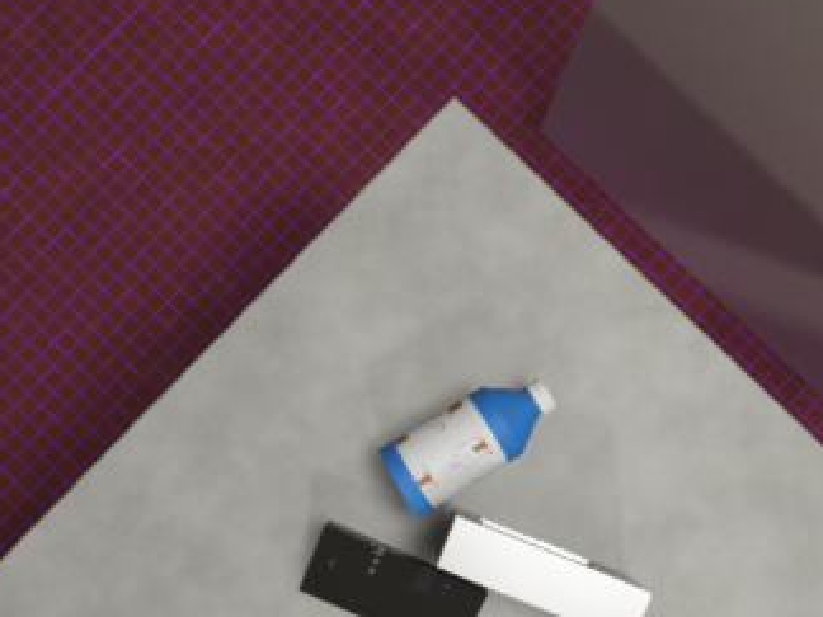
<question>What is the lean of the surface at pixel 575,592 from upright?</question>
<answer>around 90 deg</answer>
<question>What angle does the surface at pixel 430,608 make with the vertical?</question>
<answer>around 63 deg</answer>
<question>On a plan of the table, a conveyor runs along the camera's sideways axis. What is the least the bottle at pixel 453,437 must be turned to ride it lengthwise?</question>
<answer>around 31 deg</answer>
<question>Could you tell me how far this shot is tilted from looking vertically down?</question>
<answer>around 7 deg</answer>
